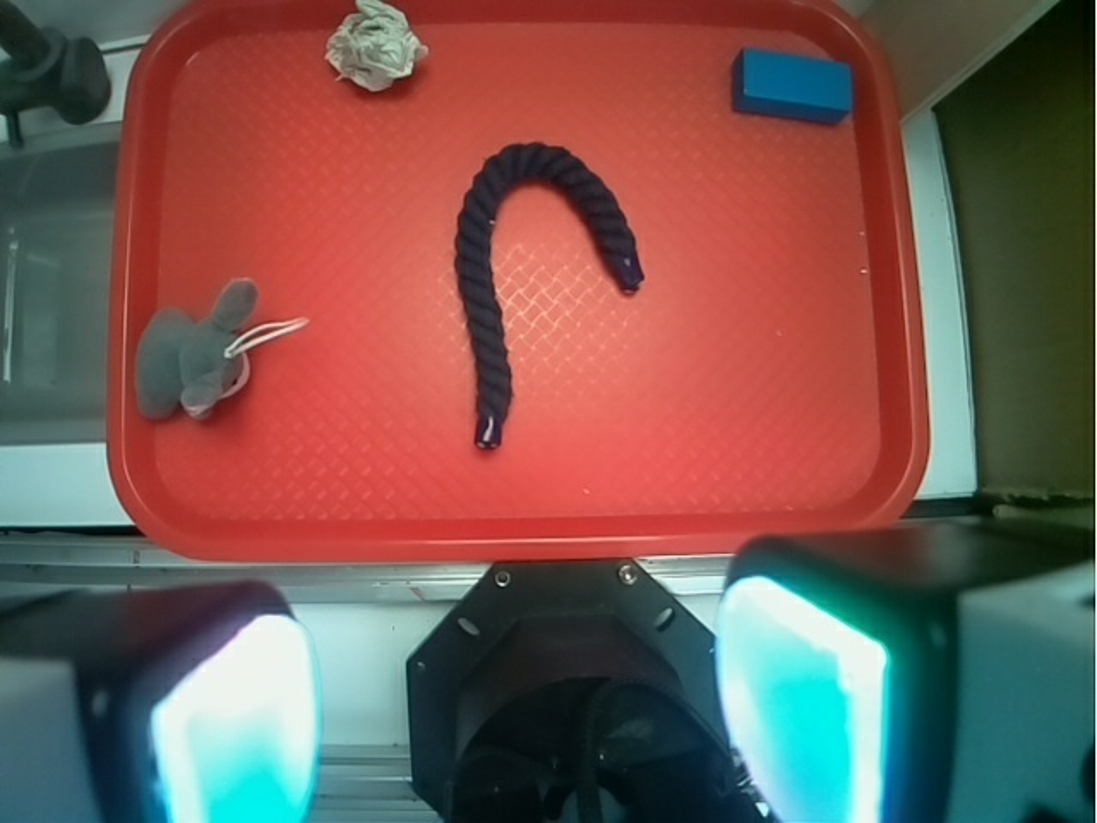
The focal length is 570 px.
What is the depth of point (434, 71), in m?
0.292
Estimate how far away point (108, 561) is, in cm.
28.5
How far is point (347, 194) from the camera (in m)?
0.287
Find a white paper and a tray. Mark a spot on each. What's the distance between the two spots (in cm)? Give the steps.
White paper: at (377, 47), depth ≈ 26.7 cm
Tray: at (513, 506), depth ≈ 28.1 cm
Gap across the image ≈ 23.5 cm
Depth gap = 28.1 − 26.7 = 1.4 cm
Straight-line distance = √(gap across the image² + depth gap²) = √(23.5² + 1.4²) = 23.5 cm
